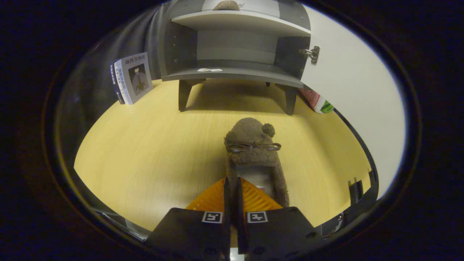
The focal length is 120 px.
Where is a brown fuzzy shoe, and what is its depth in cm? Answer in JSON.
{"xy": [253, 162], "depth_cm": 14.2}
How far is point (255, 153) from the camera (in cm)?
14.8
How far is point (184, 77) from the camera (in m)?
0.20
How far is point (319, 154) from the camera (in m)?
0.22
